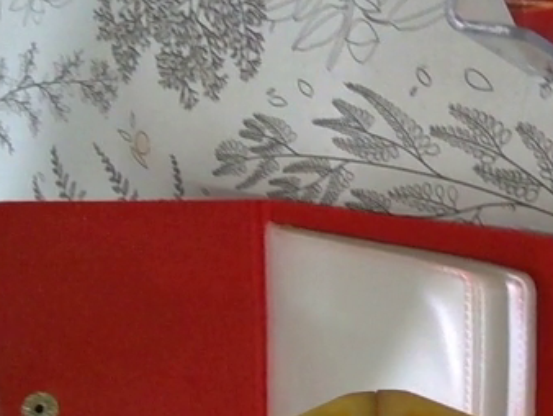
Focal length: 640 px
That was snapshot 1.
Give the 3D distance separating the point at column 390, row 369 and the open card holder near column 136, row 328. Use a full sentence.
The direct distance between the point at column 390, row 369 and the open card holder near column 136, row 328 works out to 6.6 cm.
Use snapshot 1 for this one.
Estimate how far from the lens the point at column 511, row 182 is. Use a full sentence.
The image puts the point at column 511, row 182 at a depth of 12.4 cm.
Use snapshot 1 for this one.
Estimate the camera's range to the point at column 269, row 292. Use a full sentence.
The point at column 269, row 292 lies at roughly 17.2 cm from the camera.
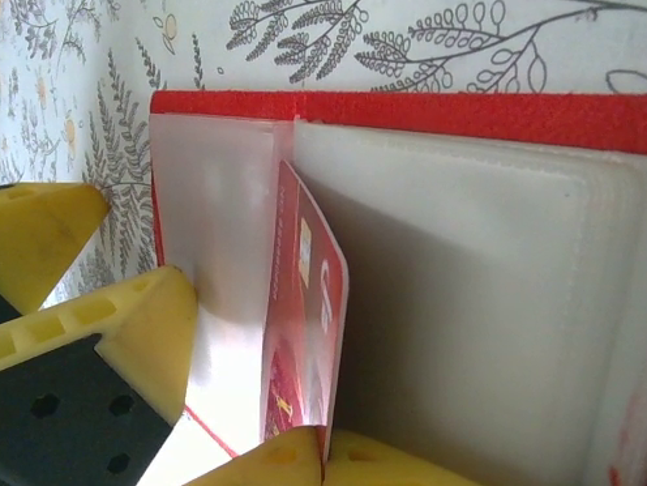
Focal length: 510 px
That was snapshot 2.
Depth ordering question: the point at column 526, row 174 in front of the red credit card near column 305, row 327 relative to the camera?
Yes.
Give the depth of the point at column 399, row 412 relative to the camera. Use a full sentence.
The camera is separated from the point at column 399, row 412 by 9.4 cm.
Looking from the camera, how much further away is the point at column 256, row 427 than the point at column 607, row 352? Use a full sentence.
With the point at column 607, row 352 set to zero depth, the point at column 256, row 427 sits at 7.7 cm.
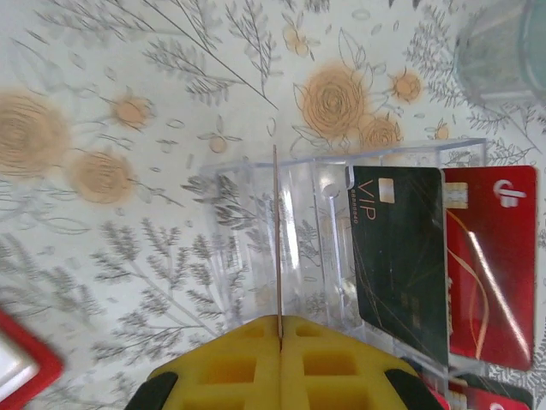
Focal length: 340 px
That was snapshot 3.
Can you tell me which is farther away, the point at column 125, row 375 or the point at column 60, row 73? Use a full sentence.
As for the point at column 125, row 375 and the point at column 60, row 73, the farther away is the point at column 125, row 375.
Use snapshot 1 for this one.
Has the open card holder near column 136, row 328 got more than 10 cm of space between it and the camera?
Yes.
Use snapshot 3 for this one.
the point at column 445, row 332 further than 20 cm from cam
No.
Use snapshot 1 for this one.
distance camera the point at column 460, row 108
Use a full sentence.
In camera coordinates, the point at column 460, row 108 has a depth of 13.0 cm.
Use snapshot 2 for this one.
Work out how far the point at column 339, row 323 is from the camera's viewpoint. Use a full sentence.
Seen from the camera, the point at column 339, row 323 lies at a depth of 7.9 cm.
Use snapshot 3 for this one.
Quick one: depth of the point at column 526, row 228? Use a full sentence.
The distance from the camera to the point at column 526, row 228 comes out to 12.3 cm.
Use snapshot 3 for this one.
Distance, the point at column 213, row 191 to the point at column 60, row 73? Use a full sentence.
The point at column 213, row 191 and the point at column 60, row 73 are 9.6 cm apart.
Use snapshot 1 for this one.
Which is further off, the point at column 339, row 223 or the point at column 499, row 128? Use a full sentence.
Of the pair the point at column 339, row 223 and the point at column 499, row 128, the one farther out is the point at column 339, row 223.
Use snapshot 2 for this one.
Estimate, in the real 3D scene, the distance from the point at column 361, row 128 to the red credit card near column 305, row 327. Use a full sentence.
Between the point at column 361, row 128 and the red credit card near column 305, row 327, the distance is 4.0 cm.
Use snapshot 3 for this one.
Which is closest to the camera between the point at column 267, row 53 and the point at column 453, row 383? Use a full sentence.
Of the point at column 453, row 383 and the point at column 267, row 53, the one nearer the lens is the point at column 453, row 383.
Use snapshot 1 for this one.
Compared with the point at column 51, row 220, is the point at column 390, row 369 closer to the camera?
Yes.
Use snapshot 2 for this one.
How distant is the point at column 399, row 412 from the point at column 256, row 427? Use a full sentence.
Going straight from the point at column 256, row 427 to the point at column 399, row 412 covers 6.1 cm.
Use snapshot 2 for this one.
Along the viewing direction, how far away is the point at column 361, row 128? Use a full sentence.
The image puts the point at column 361, row 128 at a depth of 9.3 cm.
